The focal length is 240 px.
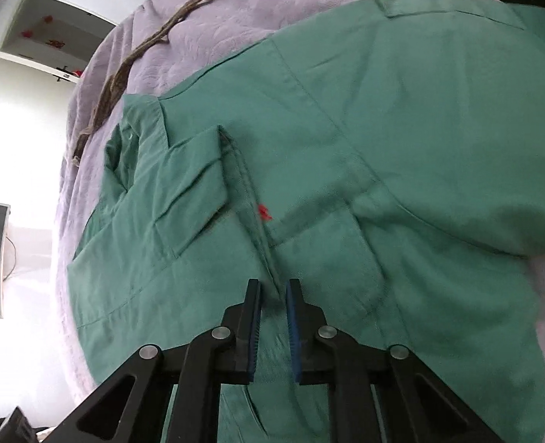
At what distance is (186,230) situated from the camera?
0.16 meters

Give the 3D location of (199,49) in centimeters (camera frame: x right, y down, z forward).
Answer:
(-8.7, -20.7, 22.3)

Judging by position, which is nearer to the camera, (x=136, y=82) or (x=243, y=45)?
(x=243, y=45)

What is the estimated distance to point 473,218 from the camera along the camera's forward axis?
0.07 m

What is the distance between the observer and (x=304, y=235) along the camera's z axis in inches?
4.67

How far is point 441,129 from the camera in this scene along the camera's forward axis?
8.9cm

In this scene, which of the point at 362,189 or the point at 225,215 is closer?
the point at 362,189

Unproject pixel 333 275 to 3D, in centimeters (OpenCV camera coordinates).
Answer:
(2.8, 2.5, 10.6)

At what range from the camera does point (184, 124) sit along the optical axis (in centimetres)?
18.5

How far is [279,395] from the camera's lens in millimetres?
102

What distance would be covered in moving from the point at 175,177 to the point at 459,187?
0.19m

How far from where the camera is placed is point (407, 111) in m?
0.10

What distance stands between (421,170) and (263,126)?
0.10m

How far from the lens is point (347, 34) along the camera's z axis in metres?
0.12

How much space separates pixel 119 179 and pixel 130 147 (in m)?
0.04

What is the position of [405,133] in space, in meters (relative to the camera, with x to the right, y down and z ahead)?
(0.066, -0.044, 0.099)

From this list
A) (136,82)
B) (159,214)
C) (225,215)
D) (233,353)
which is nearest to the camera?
(233,353)

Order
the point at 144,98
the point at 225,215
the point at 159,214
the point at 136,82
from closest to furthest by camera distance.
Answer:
the point at 225,215
the point at 159,214
the point at 144,98
the point at 136,82

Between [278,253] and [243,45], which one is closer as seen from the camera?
[278,253]

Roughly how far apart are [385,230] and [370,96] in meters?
0.07

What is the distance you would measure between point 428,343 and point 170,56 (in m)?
0.43

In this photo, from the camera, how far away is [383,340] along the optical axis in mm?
89

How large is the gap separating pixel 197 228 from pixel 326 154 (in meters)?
0.10
